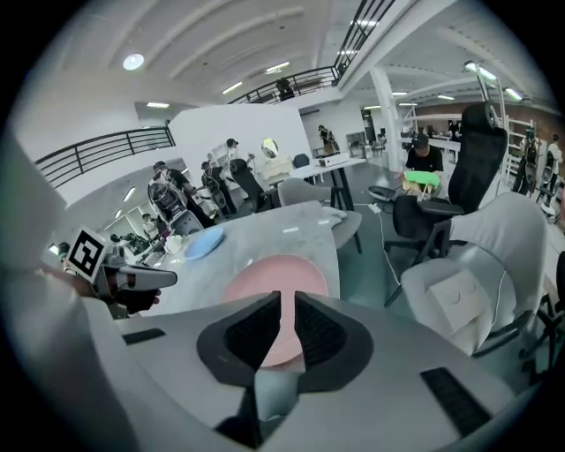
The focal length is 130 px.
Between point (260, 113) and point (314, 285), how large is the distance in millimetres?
4182

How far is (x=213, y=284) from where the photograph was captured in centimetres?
38.6

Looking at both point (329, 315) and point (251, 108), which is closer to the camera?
point (329, 315)

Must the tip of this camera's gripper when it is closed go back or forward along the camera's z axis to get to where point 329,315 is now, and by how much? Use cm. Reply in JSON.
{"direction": "back", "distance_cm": 3.4}

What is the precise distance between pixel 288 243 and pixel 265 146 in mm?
3755

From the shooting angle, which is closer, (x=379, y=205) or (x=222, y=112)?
(x=379, y=205)

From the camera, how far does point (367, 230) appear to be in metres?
1.363

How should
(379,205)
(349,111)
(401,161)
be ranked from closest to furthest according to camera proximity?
(379,205), (401,161), (349,111)

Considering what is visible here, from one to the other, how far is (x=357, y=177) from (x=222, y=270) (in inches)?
134.73

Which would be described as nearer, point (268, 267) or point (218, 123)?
point (268, 267)

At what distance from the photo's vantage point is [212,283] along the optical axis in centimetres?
39.2

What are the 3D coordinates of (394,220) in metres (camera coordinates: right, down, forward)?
(0.759, -0.047, 0.770)

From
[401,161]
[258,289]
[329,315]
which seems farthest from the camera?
[401,161]

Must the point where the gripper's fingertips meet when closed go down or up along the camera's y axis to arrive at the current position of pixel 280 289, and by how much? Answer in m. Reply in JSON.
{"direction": "down", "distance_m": 0.096}

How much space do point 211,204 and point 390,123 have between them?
505.0 centimetres

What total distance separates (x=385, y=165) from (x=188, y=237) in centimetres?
419.9

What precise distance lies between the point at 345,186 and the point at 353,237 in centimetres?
55.2

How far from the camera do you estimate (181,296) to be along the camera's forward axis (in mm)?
381

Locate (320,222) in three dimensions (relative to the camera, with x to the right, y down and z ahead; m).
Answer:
(0.132, -0.018, 0.473)

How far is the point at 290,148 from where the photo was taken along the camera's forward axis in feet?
11.024

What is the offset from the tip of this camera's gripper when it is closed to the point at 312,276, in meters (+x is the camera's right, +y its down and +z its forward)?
(0.071, 0.059, 0.180)

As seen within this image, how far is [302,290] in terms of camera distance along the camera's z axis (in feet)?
0.914

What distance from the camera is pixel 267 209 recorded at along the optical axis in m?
1.677

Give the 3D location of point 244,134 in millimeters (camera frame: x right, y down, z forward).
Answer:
(-1102, -2574, 3191)

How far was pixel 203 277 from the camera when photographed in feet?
1.419

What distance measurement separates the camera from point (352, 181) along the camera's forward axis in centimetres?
276.5

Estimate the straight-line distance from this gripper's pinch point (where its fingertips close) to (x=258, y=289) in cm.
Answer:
24.5
